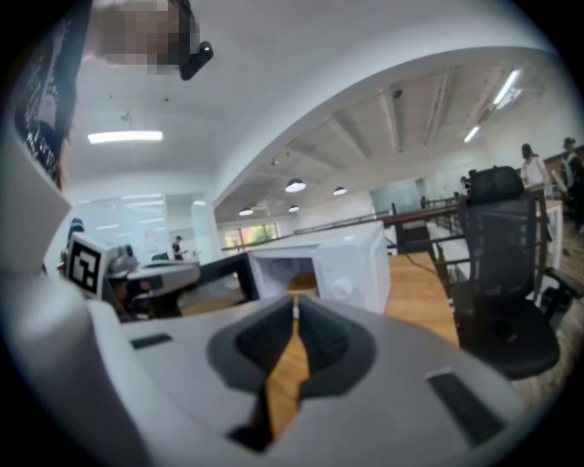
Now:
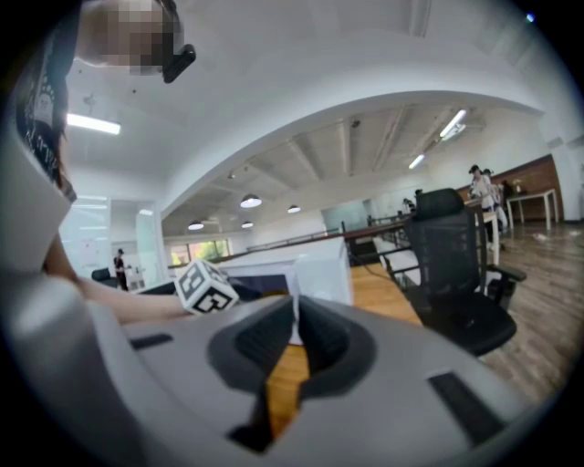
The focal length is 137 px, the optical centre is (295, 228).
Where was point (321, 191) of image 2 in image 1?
[369, 171]
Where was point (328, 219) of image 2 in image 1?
[377, 201]
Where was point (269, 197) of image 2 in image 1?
[314, 180]
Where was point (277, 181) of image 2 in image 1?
[321, 162]
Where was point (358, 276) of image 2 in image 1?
[400, 265]
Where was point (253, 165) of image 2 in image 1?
[294, 149]
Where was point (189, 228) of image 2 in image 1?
[240, 214]
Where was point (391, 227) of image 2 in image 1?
[442, 211]
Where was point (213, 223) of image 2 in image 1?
[261, 208]
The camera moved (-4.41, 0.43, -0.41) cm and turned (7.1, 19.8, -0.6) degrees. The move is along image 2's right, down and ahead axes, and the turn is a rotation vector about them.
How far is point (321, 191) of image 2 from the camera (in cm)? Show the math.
Same point in image 1: (369, 171)
Lens distortion: too large to triangulate
Estimated depth: about 592.6 cm
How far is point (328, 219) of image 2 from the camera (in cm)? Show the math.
Same point in image 1: (377, 201)
Lens distortion: too large to triangulate
Estimated depth: about 592.4 cm
